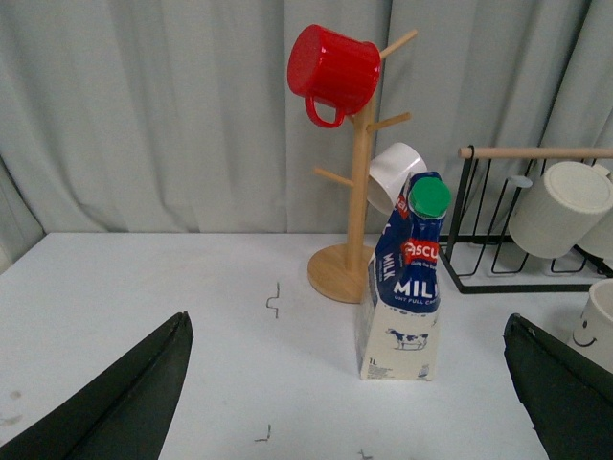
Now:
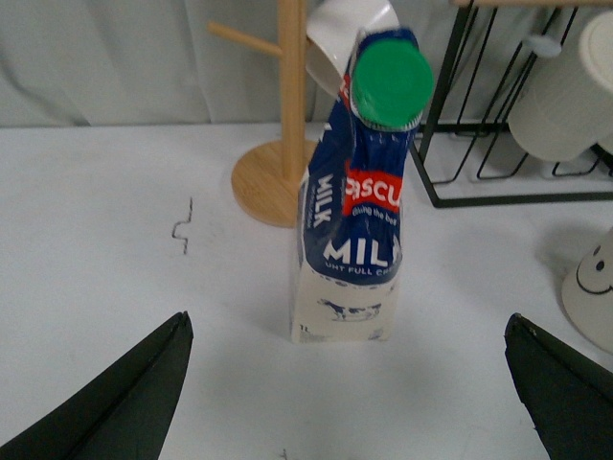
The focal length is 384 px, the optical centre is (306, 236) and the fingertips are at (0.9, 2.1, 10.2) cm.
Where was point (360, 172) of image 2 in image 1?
[415, 241]
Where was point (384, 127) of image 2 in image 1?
[427, 216]
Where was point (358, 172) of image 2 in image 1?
[414, 241]
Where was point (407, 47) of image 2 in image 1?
[436, 180]
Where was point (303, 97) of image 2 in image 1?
[364, 213]
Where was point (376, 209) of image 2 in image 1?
[424, 262]
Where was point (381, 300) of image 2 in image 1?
[428, 330]
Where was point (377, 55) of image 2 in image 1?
[422, 183]
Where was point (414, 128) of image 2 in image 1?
[442, 219]
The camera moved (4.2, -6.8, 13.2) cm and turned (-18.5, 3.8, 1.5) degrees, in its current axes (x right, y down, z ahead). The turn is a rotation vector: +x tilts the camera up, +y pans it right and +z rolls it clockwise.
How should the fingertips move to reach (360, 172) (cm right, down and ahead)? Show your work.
Same point in image 1: (415, 241)
Lens distortion: small
Corrected for the turn = (415, 241) rotated by (18.5, -3.8, -1.5) degrees = (391, 111)
Disparity in y = 111 - 172 = -61 px
Pixels from centre = 111 - 236 = -125 px
Depth = (focal length · move down - pixels from centre · move ahead) / disparity = (384 · (-6.8) - (-125) · 13.2) / (-61) = (-2611.2 - (-1650)) / (-61) = -961.2 / (-61) = 15.8 cm
Right of the camera = (x - centre x) · depth / focal length = (360 - 306) · 15.8 / 384 = 2.2 cm
Down from the camera = (y - centre y) · depth / focal length = (172 - 236) · 15.8 / 384 = -2.6 cm
From the fingertips = (right, down, depth) - fingertips = (2.2, -2.6, 15.8) - (0.9, 2.1, 10.2) = (1.3, -4.7, 5.6) cm
Between the fingers? no
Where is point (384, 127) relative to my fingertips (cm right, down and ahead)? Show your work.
Same point in image 1: (427, 216)
Lens distortion: small
Corrected for the turn = (427, 216) rotated by (18.5, -3.8, -1.5) degrees = (405, 83)
Disparity in y = 83 - 127 = -44 px
Pixels from centre = 83 - 236 = -153 px
Depth = (focal length · move down - pixels from centre · move ahead) / disparity = (384 · (-6.8) - (-153) · 13.2) / (-44) = (-2611.2 - (-2019.6)) / (-44) = -591.6 / (-44) = 13.4 cm
Right of the camera = (x - centre x) · depth / focal length = (384 - 306) · 13.4 / 384 = 2.7 cm
Down from the camera = (y - centre y) · depth / focal length = (127 - 236) · 13.4 / 384 = -3.8 cm
From the fingertips = (right, down, depth) - fingertips = (2.7, -3.8, 13.4) - (0.9, 2.1, 10.2) = (1.8, -5.9, 3.2) cm
Between the fingers? no
